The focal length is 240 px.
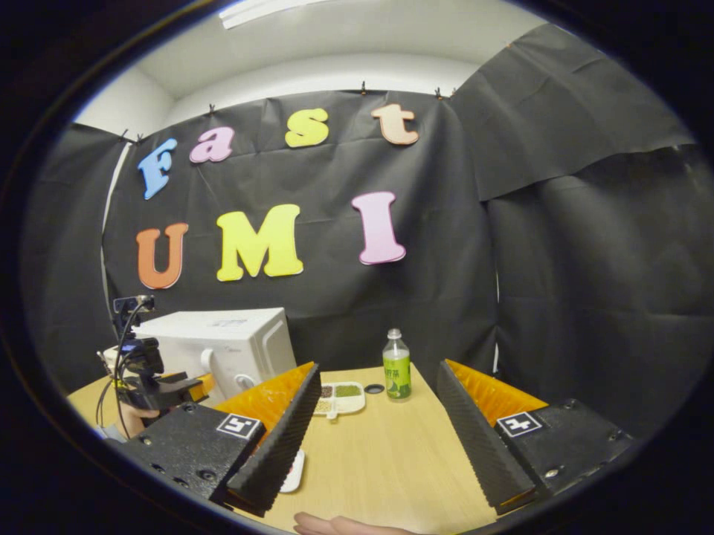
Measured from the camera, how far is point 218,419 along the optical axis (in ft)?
0.208

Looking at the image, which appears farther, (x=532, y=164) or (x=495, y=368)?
(x=495, y=368)

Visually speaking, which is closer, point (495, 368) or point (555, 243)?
point (555, 243)

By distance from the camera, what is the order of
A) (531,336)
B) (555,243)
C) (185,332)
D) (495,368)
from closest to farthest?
1. (185,332)
2. (555,243)
3. (531,336)
4. (495,368)

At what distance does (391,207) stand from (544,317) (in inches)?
27.28

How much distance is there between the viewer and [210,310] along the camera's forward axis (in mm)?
796

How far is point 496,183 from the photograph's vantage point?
741 millimetres

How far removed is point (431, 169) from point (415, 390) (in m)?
0.899

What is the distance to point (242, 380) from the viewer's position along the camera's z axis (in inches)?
15.99

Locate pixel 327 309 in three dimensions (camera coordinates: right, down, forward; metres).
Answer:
(-0.103, 0.166, 0.820)

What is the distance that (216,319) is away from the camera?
1.817 ft

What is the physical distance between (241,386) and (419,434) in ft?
1.251

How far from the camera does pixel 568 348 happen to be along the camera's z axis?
45.6 centimetres

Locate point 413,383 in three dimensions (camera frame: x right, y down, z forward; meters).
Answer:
(0.153, 0.364, 0.577)

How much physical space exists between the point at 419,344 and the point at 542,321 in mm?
458

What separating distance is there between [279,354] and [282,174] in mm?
751

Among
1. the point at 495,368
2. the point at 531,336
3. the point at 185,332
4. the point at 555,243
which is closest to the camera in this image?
the point at 185,332

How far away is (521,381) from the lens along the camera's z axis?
62.8cm

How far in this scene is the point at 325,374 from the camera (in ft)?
2.341

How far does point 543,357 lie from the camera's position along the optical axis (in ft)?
1.805

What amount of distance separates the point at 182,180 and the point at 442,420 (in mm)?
1311

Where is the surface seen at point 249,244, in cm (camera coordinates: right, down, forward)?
(-40.9, -9.9, 84.4)
